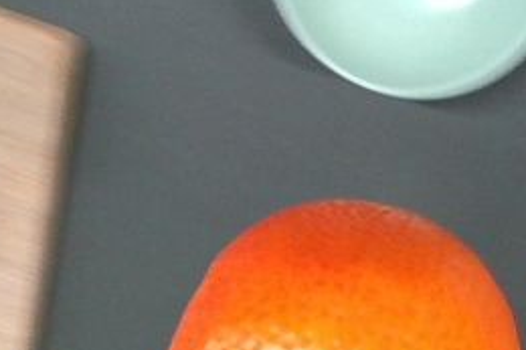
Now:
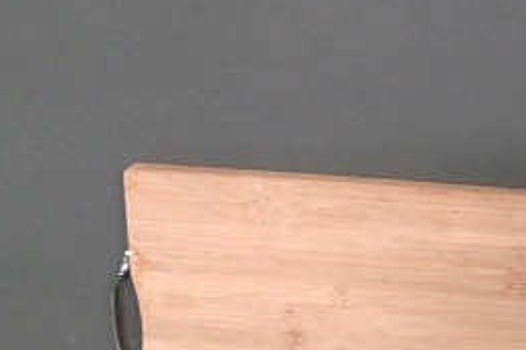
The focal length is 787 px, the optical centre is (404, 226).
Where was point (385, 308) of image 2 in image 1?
out of view
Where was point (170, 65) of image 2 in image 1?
out of view
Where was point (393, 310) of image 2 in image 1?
out of view
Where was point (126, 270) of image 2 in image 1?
out of view
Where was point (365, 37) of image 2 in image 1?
out of view
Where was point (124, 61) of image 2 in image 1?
out of view
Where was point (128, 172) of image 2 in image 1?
out of view
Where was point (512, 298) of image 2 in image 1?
out of view
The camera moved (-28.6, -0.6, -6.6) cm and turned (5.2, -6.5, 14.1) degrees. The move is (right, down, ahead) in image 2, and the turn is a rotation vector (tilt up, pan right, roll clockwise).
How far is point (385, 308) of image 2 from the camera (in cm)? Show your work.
Match in image 1: out of view, so can't triangulate
Depth by eye ~ 54.9 cm
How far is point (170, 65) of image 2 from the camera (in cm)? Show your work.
Match in image 1: out of view, so can't triangulate
Depth by eye ~ 51.6 cm
